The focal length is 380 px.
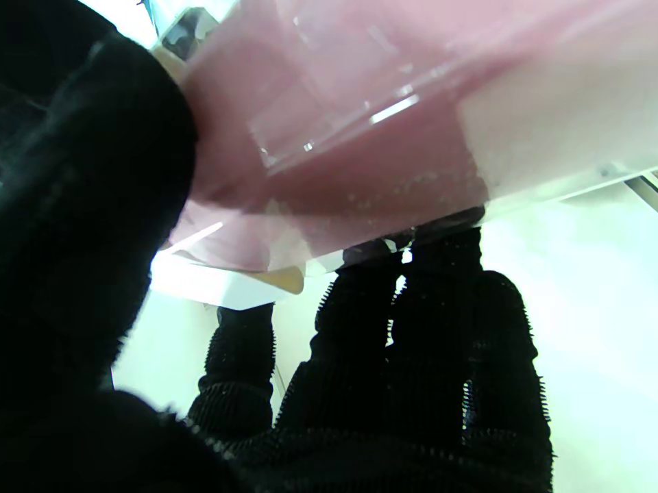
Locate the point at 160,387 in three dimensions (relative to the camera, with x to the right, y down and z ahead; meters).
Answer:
(-0.423, 0.352, 0.895)

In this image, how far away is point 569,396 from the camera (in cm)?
50.0

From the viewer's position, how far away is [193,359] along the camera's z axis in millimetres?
852

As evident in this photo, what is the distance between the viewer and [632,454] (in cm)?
45.6

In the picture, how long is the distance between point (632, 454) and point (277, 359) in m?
0.535

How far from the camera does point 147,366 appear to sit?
944 millimetres

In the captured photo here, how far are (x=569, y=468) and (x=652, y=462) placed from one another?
0.084 m

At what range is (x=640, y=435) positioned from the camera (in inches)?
17.98

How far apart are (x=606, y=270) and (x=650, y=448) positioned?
0.211 m

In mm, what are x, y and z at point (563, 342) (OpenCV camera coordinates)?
(308, 127, 518)

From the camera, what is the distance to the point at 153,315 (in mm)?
983

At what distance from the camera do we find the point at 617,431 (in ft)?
1.533

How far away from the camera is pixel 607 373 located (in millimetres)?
487

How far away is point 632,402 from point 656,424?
3.0 cm

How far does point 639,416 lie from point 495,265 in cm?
24.1

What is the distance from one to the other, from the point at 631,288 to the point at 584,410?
16.3 centimetres

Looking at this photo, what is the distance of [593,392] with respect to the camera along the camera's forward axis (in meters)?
0.489

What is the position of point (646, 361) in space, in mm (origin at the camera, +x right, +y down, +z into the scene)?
(376, 138, 471)
